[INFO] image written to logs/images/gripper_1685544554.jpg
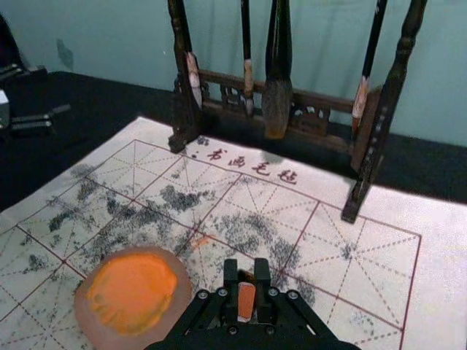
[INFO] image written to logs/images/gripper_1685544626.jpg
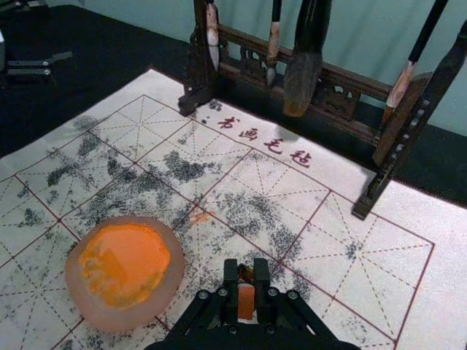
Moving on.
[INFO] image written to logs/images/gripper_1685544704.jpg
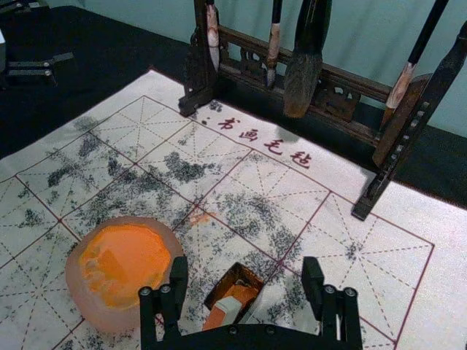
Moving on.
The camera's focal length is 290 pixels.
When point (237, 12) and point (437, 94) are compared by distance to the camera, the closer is point (437, 94).
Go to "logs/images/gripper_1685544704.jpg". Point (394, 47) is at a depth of 33 centimeters.
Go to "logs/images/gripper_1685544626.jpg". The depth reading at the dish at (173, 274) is 24 centimeters.
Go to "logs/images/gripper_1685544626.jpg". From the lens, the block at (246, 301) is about 14 centimeters away.
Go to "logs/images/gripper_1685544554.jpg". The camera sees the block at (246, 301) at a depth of 15 centimeters.
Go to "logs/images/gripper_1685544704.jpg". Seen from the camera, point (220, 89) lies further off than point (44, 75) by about 14 centimeters.
